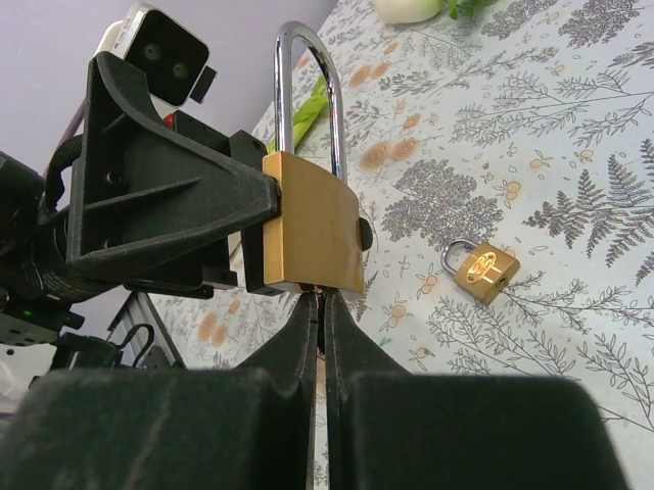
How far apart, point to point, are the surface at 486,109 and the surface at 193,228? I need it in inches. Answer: 12.7 inches.
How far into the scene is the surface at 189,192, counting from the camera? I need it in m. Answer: 0.144 meters.
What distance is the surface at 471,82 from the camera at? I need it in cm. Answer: 40.0 centimeters.
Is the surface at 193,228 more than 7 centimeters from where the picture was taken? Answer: Yes.
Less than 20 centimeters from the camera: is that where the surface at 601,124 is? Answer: No.
